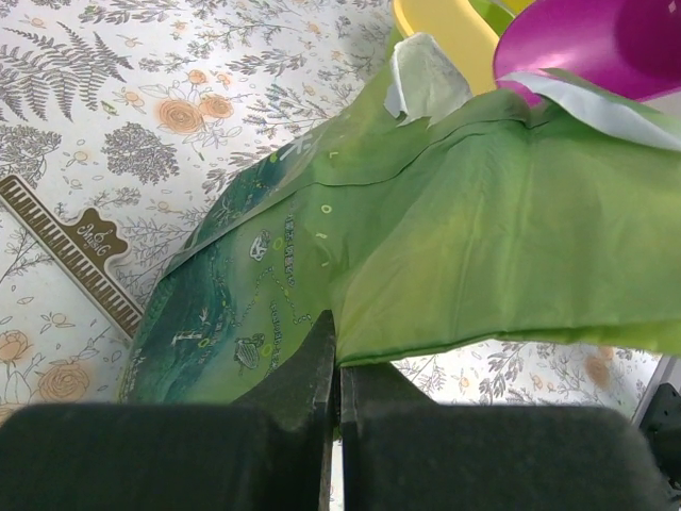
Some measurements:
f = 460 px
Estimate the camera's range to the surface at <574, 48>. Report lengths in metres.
0.194 m from the camera.
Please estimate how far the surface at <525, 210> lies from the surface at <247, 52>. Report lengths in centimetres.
Close to 47.2 cm.
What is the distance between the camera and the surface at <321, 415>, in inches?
Approximately 2.6 in.
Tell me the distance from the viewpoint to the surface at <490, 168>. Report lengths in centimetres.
The camera is 11.6 cm from the surface at <490, 168>.
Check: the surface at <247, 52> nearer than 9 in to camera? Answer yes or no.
No.
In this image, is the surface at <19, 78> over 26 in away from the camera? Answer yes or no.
No.
